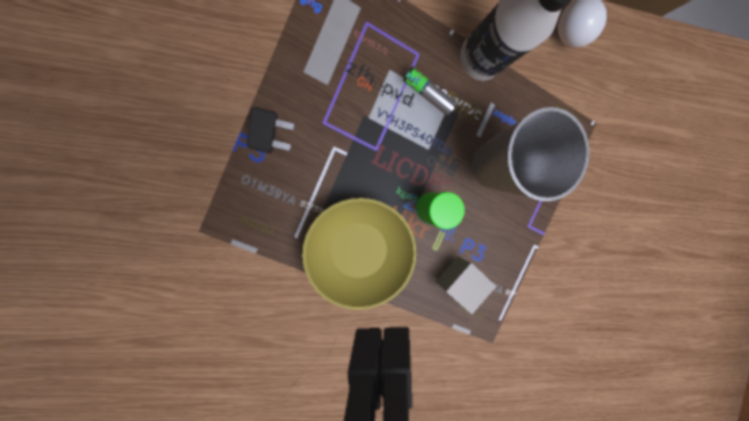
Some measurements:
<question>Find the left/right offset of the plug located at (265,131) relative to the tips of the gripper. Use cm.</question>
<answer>left by 13.3 cm</answer>
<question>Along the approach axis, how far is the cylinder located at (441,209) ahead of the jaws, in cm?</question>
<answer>roughly 23.4 cm</answer>
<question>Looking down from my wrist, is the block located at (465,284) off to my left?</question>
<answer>no</answer>
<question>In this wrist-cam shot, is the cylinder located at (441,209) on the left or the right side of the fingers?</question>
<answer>right</answer>
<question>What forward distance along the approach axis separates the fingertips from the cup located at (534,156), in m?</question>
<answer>roughly 0.291 m</answer>
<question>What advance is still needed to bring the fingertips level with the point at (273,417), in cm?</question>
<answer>roughly 19.2 cm</answer>
